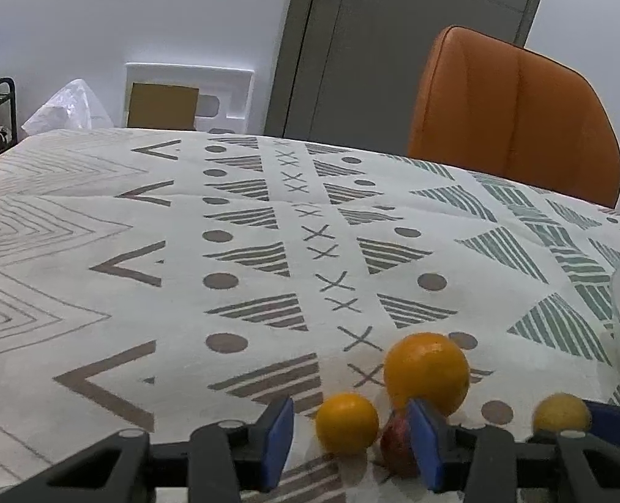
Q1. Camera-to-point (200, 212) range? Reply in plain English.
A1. It's roughly 0.30 meters from the lens.

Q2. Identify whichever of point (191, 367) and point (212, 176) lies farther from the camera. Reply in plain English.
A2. Point (212, 176) is the more distant one.

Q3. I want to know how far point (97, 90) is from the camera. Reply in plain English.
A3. Estimated at 1.47 meters.

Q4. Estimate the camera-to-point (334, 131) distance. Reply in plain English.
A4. Looks like 1.67 meters.

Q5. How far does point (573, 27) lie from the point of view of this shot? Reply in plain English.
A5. Looks like 1.23 meters.

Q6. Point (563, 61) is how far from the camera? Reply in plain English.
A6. Estimated at 1.29 meters.

